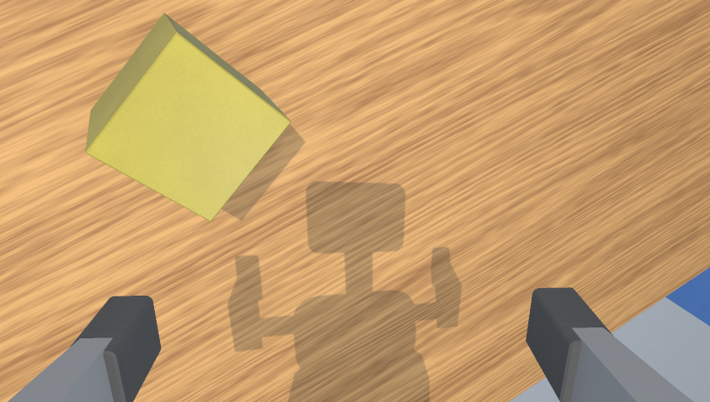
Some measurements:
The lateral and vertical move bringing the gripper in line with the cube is six centimetres to the left and four centimetres up.
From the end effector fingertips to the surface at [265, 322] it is nineteen centimetres.
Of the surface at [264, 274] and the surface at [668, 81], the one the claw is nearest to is the surface at [264, 274].
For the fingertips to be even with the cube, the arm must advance seven centimetres.
